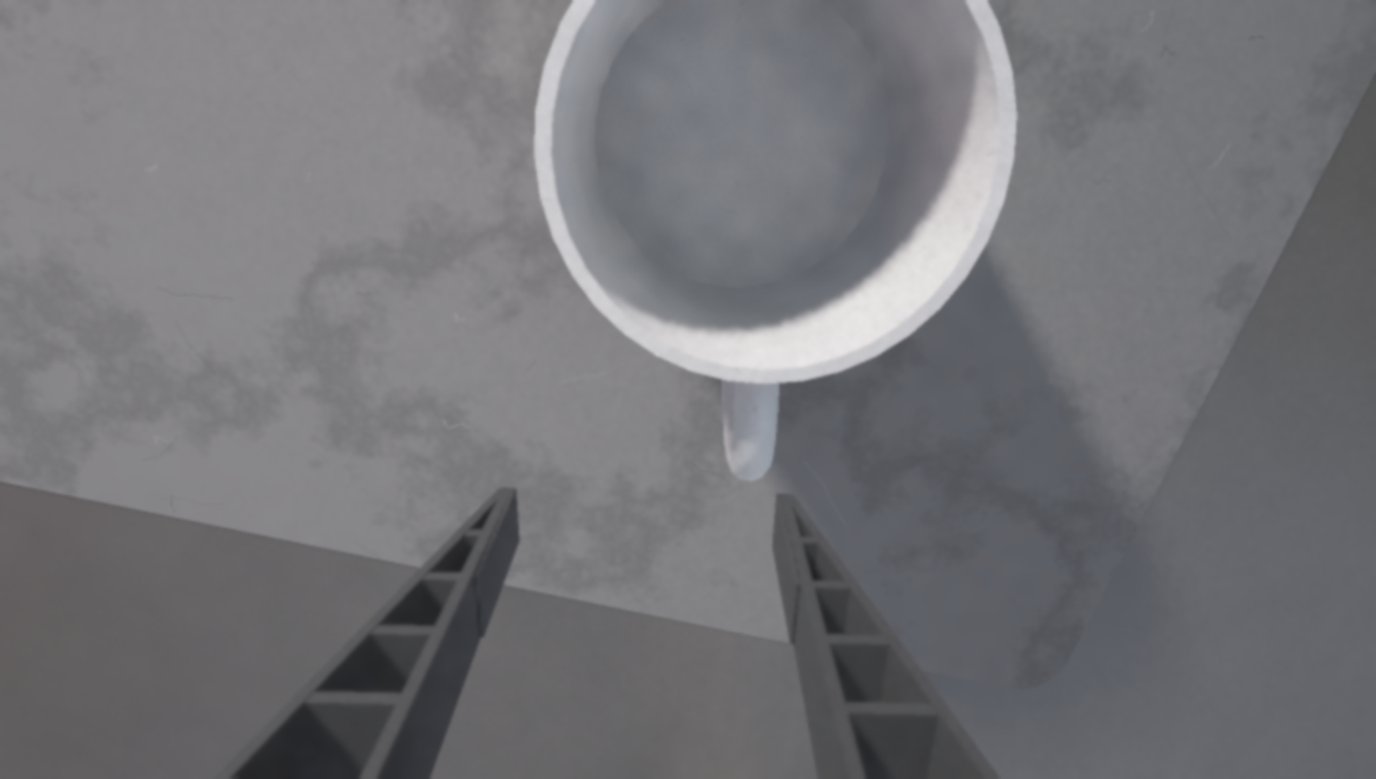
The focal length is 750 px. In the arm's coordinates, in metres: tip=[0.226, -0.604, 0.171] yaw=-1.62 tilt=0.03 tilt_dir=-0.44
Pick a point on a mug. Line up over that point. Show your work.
Mug: at (773, 179)
Spot straight below the gripper: (657, 373)
Gap right in the picture ≈ 0.032 m
Gap up in the picture ≈ 0.060 m
Picture right, in the arm's axes = (cos(yaw), sin(yaw)) = (cos(-1.62), sin(-1.62)) = (-0.049, -0.999)
Picture up, in the arm's axes = (-sin(yaw), cos(yaw)) = (0.999, -0.049)
Move = gap right × picture right + gap up × picture up = 0.032 × (-0.049, -0.999) + 0.060 × (0.999, -0.049) = (0.058, -0.035) m
New position = tip + move = (0.226, -0.604) + (0.058, -0.035) = (0.284, -0.639) m
Length of the move = √(0.058² + (-0.035)²) = 0.068 m
Already lined up (within 0.02 m)? 0.068 ≥ 0.02, so no
